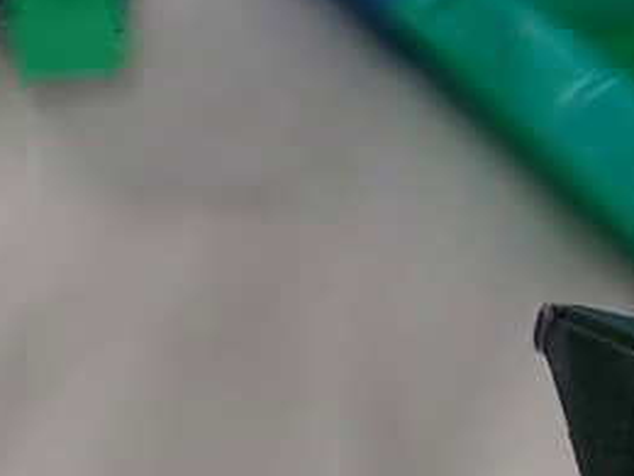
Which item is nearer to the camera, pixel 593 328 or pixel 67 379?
pixel 593 328

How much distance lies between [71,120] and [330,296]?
3.73 inches

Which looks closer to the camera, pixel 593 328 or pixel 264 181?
pixel 593 328

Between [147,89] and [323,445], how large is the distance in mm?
136

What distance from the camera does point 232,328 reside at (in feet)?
0.736

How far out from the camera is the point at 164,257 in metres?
0.238

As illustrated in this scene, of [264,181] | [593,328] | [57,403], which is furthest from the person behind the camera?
[264,181]

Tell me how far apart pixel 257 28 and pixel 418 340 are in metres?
0.143

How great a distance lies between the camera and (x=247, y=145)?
0.280 m

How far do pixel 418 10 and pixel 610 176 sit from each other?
0.082m

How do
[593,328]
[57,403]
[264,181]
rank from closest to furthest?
[593,328], [57,403], [264,181]

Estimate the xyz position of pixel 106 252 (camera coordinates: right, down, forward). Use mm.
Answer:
(-52, 4, 235)

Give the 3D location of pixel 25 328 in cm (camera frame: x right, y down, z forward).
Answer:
(-6.6, 2.0, 21.1)

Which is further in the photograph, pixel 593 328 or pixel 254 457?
pixel 254 457

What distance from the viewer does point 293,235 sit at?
25.3cm

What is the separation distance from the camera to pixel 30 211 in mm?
241

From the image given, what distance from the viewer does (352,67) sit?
0.321 meters

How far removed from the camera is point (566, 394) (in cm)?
10.2

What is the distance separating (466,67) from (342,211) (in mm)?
57

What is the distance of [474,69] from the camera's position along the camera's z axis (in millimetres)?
281

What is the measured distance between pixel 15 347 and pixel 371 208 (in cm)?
10.6

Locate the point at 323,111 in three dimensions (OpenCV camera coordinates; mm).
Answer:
(1, -39, 299)

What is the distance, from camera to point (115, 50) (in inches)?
11.36
